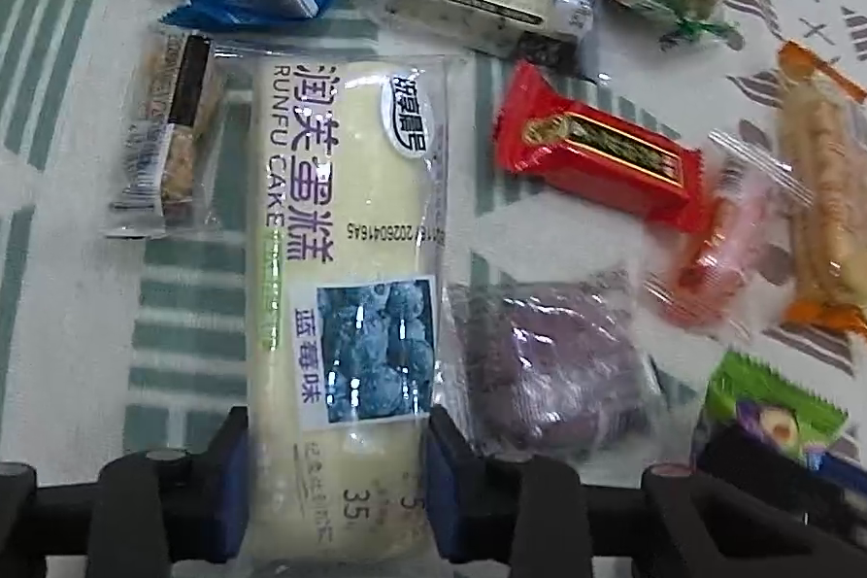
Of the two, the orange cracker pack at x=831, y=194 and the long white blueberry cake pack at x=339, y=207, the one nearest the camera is the long white blueberry cake pack.
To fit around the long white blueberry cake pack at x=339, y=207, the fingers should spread 0.036 m.
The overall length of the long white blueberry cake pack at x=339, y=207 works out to 0.105 m.
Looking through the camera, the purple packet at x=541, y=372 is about 0.162 m away.
